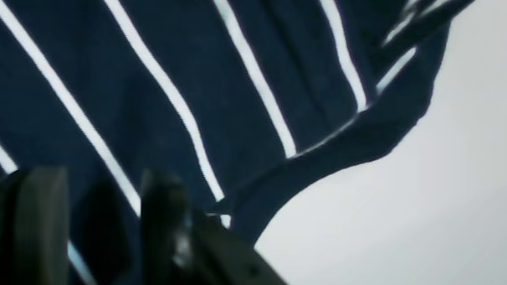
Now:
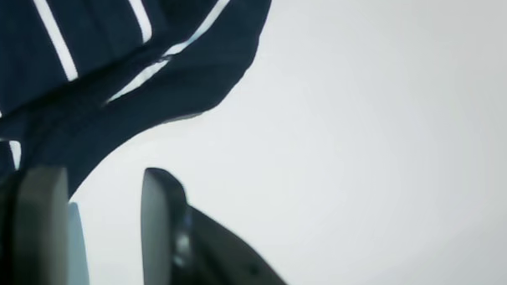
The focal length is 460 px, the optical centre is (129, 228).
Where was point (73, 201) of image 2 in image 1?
hidden
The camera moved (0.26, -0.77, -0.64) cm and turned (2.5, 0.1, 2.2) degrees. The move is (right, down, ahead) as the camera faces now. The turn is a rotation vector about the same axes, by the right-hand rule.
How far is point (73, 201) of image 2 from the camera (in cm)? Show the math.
In image 1: hidden, so can't triangulate
Depth by eye: about 17.9 cm
